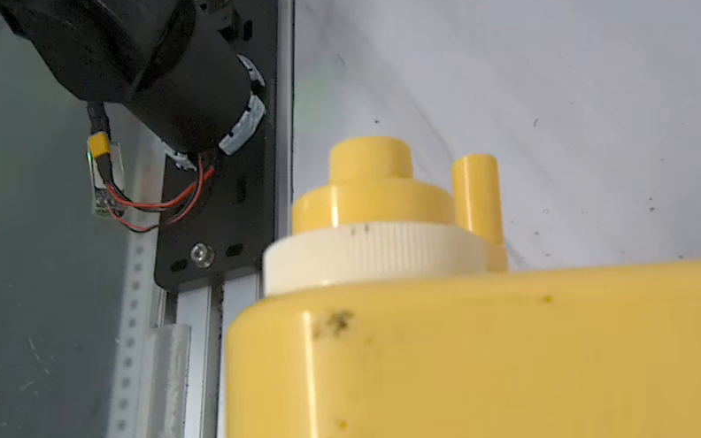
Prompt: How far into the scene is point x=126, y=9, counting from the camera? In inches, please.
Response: 9.7 inches

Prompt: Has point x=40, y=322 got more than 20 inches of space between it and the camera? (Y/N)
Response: N

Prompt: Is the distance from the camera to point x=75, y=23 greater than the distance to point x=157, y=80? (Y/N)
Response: N

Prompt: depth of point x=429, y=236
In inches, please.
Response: 3.0 inches

